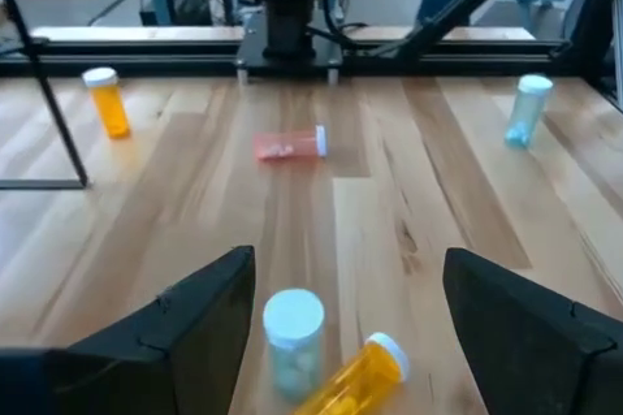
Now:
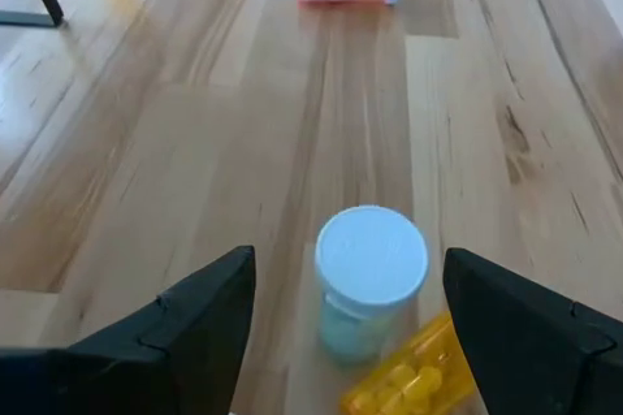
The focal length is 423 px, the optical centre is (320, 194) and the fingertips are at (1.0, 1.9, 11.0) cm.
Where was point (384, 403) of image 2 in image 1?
[316, 414]
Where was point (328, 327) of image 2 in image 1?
[281, 376]
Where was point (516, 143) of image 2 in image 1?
[409, 247]
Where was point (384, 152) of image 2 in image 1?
[318, 263]
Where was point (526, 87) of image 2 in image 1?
[415, 207]
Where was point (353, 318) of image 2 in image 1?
[297, 366]
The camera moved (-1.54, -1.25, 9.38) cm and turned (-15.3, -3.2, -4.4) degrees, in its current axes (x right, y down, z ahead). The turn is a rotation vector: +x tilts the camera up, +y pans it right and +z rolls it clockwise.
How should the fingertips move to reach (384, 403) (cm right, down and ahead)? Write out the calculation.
In image 1: (316, 414)
Lens distortion: small
Corrected for the turn = (316, 414) rotated by (15.3, 3.2, 4.4) degrees = (328, 285)
Parallax in y = 285 - 403 = -118 px
Pixels from centre = 285 - 194 = 91 px
Depth = (focal length * move down - pixels from centre * move ahead) / parallax = (423 * (-1.25) - 91 * 9.38) / (-118) = (-528.75 - 853.58) / (-118) = -1382.33 / (-118) = 11.7 cm
Right of the camera = (x - centre x) * depth / focal length = (384 - 320) * 11.7 / 423 = 1.8 cm
Down from the camera = (y - centre y) * depth / focal length = (403 - 194) * 11.7 / 423 = 5.8 cm
Offset = (right, down, depth) - fingertips = (1.8, 5.8, 11.7) - (1.0, 1.9, 11.0) = (0.8, 3.9, 0.7) cm
If I closed now, would that point be between the fingertips? no
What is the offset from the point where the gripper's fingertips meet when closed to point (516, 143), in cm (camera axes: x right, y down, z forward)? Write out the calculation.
In image 1: (409, 247)
Lens distortion: small
Corrected for the turn = (409, 247) rotated by (15.3, 3.2, 4.4) degrees = (434, 141)
Parallax in x = 434 - 516 = -82 px
Pixels from centre = 434 - 320 = 114 px
Depth = (focal length * move right - pixels from centre * move ahead) / parallax = (423 * (-1.54) - 114 * 9.38) / (-82) = (-651.42 - 1069.32) / (-82) = -1720.74 / (-82) = 21.0 cm
Right of the camera ≈ 9.9 cm
Down from the camera ≈ -2.5 cm
Offset = (right, down, depth) - fingertips = (9.9, -2.5, 21.0) - (1.0, 1.9, 11.0) = (8.9, -4.4, 10.0) cm
If I closed now, would that point be between the fingertips? no
